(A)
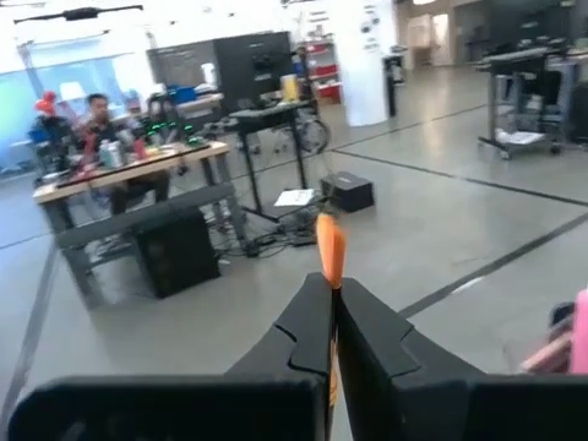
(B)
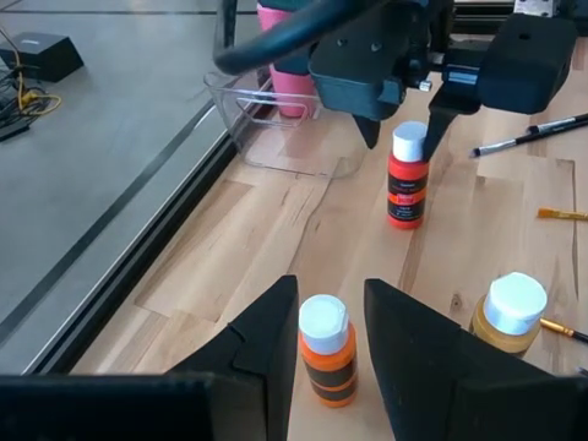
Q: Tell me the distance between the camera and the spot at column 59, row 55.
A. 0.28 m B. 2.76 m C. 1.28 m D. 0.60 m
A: B.
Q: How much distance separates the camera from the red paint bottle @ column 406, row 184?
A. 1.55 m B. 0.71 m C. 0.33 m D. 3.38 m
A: C.
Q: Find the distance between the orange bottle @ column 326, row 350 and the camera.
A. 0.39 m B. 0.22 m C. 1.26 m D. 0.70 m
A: B.
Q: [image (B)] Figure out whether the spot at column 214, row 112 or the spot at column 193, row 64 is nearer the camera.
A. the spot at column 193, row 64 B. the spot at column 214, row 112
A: B.
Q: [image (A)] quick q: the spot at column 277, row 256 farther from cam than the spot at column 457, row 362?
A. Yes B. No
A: A.
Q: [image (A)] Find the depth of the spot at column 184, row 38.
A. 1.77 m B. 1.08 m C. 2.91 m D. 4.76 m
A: D.
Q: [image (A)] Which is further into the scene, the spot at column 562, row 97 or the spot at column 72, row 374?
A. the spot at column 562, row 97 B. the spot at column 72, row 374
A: A.
